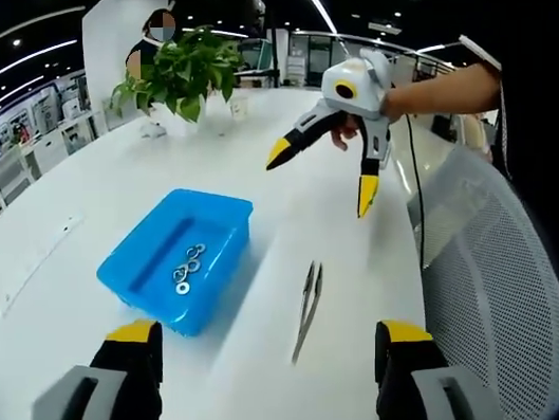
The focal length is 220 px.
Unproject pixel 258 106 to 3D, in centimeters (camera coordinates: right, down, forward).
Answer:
(-9.3, -48.8, 96.5)

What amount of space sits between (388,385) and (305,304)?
161mm

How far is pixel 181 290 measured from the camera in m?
0.216

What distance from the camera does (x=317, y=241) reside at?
291 mm

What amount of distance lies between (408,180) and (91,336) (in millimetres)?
2293

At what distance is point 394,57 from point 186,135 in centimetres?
583.4

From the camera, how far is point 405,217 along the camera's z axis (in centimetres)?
33.9

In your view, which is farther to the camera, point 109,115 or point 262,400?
point 109,115

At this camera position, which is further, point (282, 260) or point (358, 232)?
point (358, 232)

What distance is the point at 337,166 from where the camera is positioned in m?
0.471

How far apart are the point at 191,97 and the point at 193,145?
134 millimetres

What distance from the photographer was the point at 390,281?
238 millimetres

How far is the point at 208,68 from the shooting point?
1.575 feet

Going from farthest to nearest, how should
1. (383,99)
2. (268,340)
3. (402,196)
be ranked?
(402,196) > (383,99) > (268,340)

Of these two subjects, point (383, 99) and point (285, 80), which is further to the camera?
point (285, 80)

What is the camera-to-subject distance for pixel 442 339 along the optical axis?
0.192 meters

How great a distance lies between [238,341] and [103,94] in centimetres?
358.8

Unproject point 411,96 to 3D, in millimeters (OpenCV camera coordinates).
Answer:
(201, -174, 263)

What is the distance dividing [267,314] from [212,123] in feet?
2.340

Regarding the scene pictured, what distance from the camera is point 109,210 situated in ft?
1.086

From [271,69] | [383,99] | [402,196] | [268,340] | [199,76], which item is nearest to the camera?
[268,340]

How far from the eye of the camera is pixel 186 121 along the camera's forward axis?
0.598 metres

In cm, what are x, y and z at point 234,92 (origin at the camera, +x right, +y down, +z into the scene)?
(-30.5, -82.6, 138.5)
